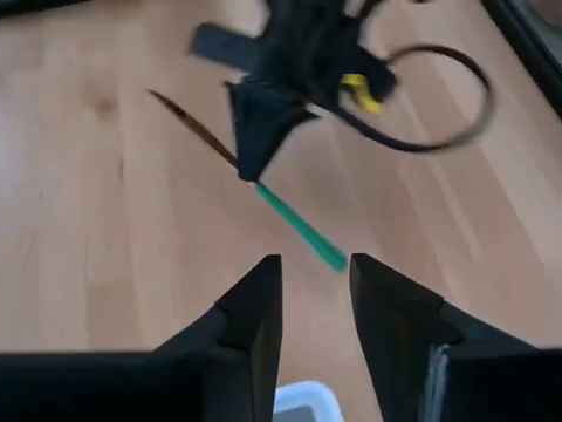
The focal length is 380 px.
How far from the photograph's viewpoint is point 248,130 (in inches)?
11.82

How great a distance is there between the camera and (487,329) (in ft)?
0.217

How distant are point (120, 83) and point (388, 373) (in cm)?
48.3

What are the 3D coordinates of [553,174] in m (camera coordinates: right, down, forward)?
(0.277, -0.038, 0.388)

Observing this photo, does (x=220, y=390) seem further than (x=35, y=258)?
No

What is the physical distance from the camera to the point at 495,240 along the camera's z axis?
0.363 m

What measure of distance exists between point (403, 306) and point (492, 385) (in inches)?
1.08

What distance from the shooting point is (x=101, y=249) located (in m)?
0.379

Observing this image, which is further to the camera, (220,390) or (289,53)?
(289,53)

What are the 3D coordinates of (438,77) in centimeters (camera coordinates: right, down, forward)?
(18.4, -15.5, 44.7)

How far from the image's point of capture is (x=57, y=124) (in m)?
0.445

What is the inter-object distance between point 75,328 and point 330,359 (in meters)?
0.232

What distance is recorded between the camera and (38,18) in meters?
0.524

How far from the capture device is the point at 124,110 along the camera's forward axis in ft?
1.472

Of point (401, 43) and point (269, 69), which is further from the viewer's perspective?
point (401, 43)

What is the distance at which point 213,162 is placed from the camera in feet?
1.357

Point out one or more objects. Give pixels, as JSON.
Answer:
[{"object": "knife", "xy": [300, 229]}]

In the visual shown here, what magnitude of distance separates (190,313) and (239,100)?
0.193m
